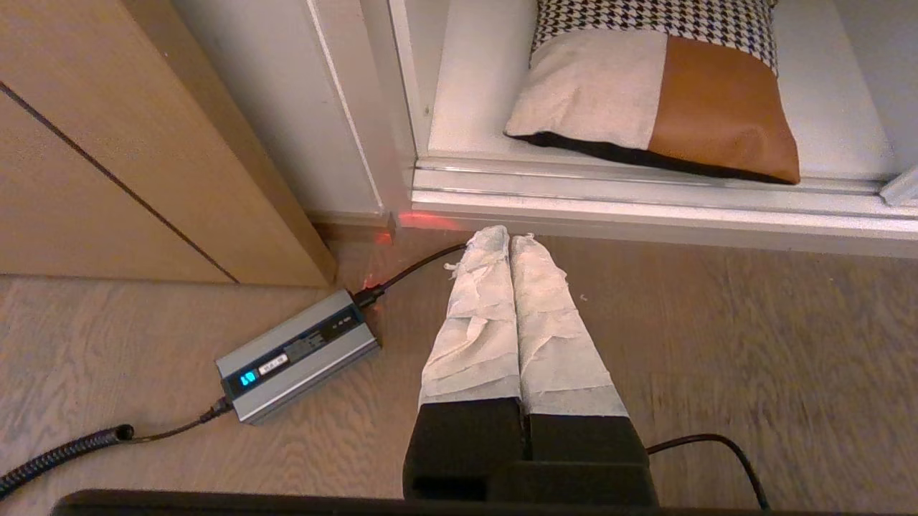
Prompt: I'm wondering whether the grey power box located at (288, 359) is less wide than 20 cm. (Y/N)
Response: Y

